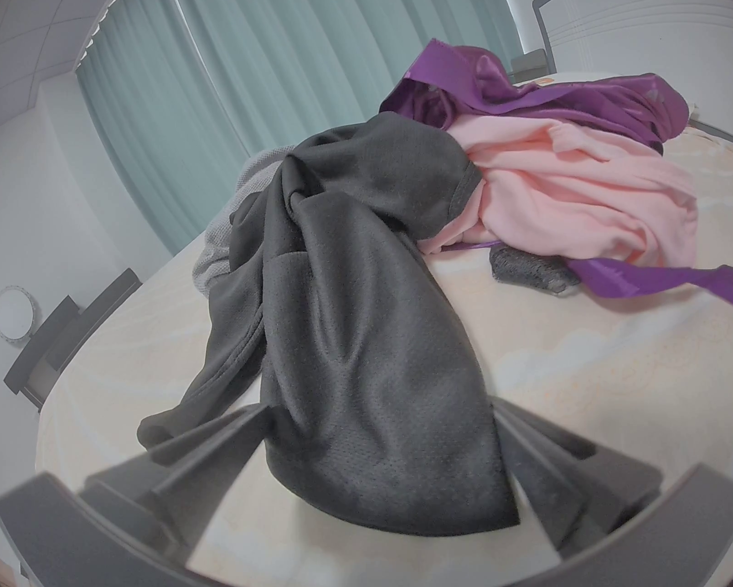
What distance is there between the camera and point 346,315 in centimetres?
10.2

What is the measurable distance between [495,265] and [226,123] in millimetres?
1815

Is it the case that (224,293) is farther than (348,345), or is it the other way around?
(224,293)

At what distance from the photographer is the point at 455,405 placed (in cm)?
7.2

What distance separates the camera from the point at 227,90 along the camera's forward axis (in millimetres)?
1036

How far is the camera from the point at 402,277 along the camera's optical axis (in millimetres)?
103

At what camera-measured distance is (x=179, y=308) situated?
12.02 inches

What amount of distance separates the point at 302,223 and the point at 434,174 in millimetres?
78

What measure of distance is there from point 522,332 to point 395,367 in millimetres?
62

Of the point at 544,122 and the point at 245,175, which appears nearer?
the point at 544,122

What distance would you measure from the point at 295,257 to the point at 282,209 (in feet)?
0.123

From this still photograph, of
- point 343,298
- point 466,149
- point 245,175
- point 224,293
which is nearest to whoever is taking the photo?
point 343,298

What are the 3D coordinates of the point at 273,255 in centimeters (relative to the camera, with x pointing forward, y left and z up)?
(12.6, 5.2, 2.1)

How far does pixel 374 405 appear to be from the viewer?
0.081 metres

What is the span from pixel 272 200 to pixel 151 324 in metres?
0.373

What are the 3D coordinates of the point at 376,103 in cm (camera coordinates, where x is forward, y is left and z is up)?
(103.1, -5.2, 99.9)

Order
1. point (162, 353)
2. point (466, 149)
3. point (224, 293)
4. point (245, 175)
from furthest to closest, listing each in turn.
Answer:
point (245, 175) > point (162, 353) > point (224, 293) > point (466, 149)

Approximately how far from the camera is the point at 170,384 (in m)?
0.165

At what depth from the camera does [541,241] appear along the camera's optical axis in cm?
10.1

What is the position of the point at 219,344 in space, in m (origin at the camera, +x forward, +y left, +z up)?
(0.146, 0.101, -0.036)

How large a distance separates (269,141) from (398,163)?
1.559 metres

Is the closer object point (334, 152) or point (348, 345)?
point (348, 345)

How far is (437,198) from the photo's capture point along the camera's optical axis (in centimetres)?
12.5
